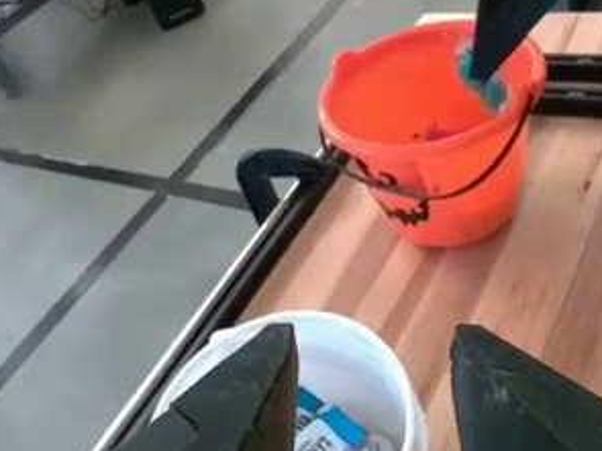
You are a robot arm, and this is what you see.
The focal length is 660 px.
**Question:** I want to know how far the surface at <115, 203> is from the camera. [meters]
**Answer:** 2.389

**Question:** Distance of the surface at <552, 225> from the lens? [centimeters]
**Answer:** 52.9

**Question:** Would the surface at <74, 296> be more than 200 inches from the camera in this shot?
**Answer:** No.

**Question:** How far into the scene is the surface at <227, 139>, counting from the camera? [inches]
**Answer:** 96.9

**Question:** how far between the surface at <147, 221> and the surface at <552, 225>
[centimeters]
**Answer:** 185.0

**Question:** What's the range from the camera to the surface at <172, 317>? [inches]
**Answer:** 73.0

